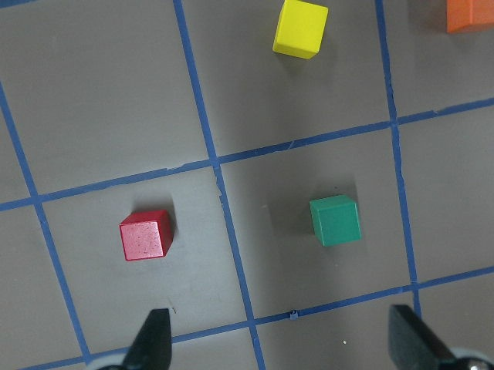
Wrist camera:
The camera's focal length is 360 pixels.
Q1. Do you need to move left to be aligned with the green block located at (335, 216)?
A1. No

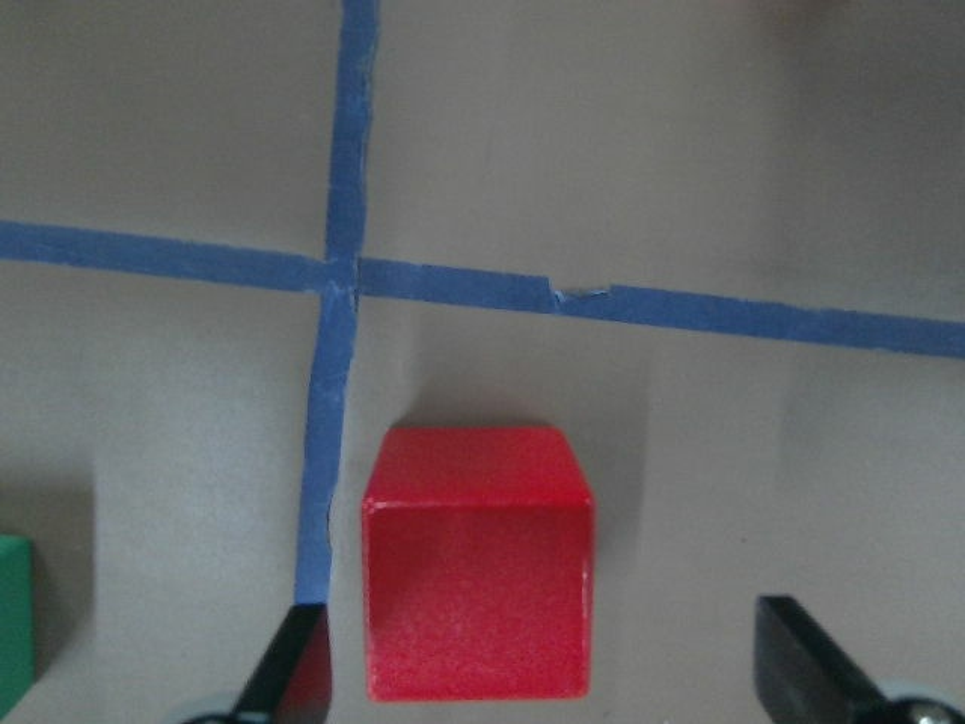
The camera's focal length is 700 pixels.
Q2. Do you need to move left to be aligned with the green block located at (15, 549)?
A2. Yes

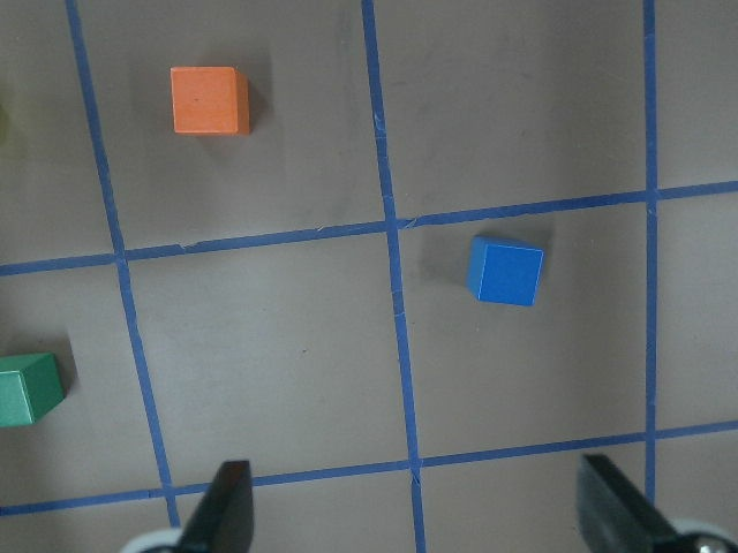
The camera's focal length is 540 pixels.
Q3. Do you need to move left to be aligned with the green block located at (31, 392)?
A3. Yes

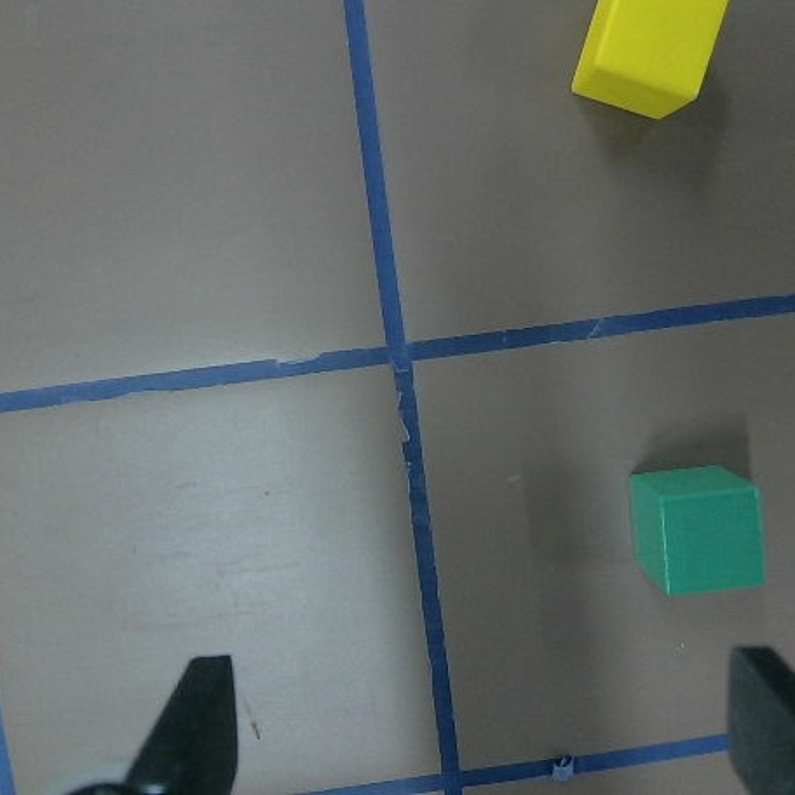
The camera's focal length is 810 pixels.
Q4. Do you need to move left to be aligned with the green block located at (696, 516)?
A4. No

